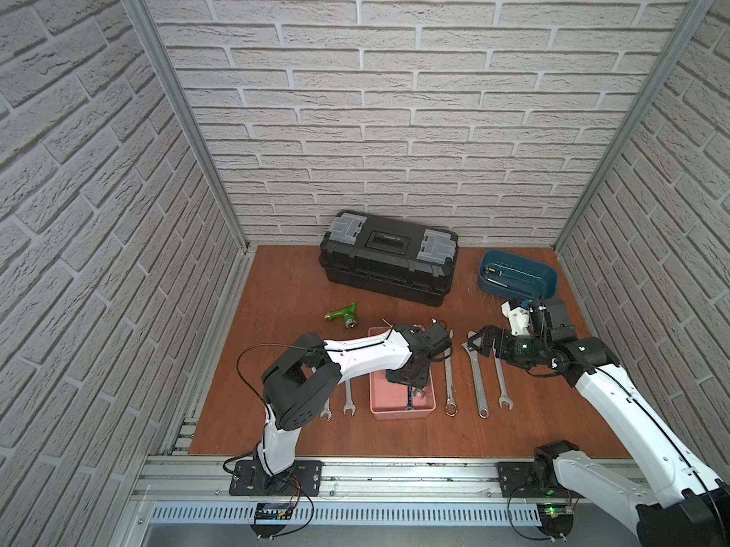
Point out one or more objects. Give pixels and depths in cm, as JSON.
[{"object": "black plastic toolbox", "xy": [361, 252], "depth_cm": 97.2}]
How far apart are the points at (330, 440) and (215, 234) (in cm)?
73.4
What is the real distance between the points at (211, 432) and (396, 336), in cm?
56.4
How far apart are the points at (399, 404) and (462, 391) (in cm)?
17.6
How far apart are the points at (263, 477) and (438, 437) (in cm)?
41.1
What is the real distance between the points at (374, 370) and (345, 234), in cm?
52.2
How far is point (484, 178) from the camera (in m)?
1.06
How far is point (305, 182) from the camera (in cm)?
107.0
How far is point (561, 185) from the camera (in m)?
1.07
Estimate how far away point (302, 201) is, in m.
1.12
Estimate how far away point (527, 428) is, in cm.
83.6
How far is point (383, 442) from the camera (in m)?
0.81
